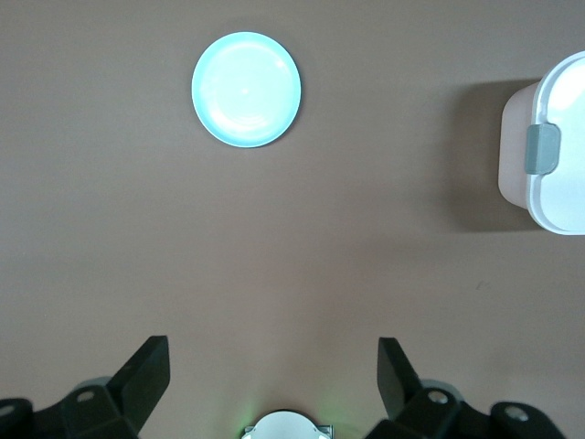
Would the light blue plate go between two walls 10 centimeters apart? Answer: No
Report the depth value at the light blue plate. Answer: 60.3 centimeters
